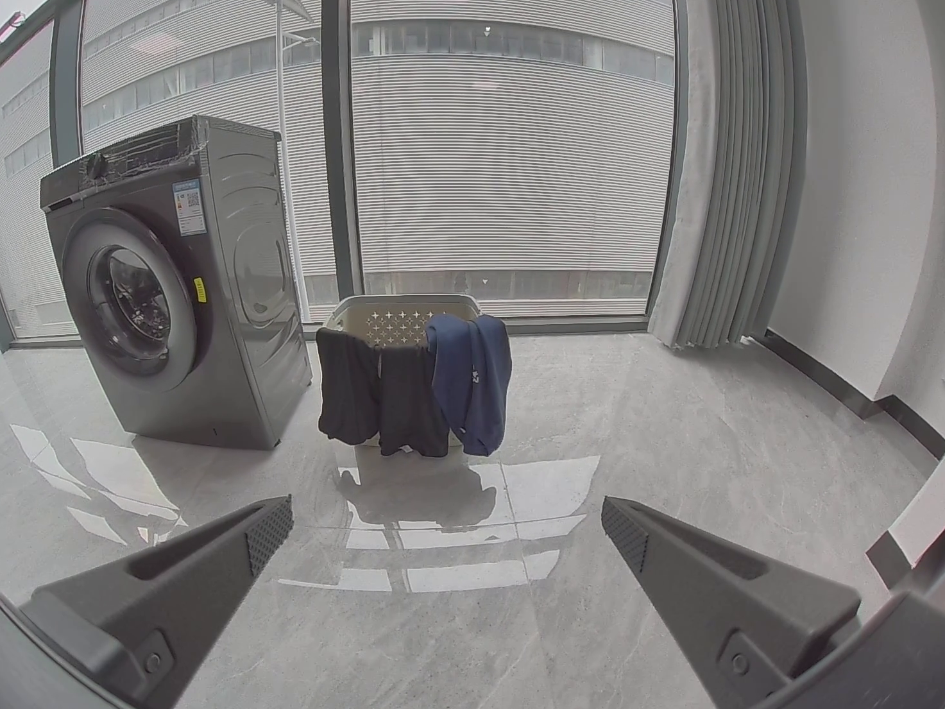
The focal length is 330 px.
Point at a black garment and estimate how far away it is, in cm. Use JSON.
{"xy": [414, 421], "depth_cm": 75.6}
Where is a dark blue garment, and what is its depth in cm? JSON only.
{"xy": [469, 349], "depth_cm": 69.3}
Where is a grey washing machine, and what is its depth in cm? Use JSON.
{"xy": [165, 226], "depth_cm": 55.8}
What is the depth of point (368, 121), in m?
1.167
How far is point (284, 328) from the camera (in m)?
0.937
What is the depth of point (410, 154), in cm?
123.6
